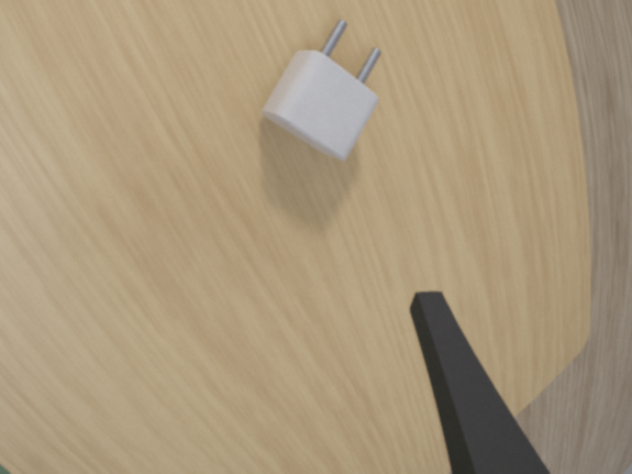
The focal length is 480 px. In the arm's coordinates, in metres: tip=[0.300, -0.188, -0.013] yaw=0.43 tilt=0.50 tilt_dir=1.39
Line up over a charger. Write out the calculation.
Charger: at (323, 98)
Where the gripper would land: (150, 216)
Error right in the picture ~ 0.061 m
Error up in the picture ~ 0.044 m
Picture right, in the arm's axes = (cos(yaw), sin(yaw)) = (cos(0.43), sin(0.43)) = (0.909, 0.417)
Picture up, in the arm's axes = (-sin(yaw), cos(yaw)) = (-0.417, 0.909)
Move = error right * picture right + error up * picture up = 0.061 * (0.909, 0.417) + 0.044 * (-0.417, 0.909) = (0.037, 0.065) m
New position = tip + move = (0.300, -0.188) + (0.037, 0.065) = (0.337, -0.123) m
Distance to move = sqrt(0.037**2 + 0.065**2) = 0.075 m
Lined up before moving (within 0.02 m)? 0.075 >= 0.02, so no
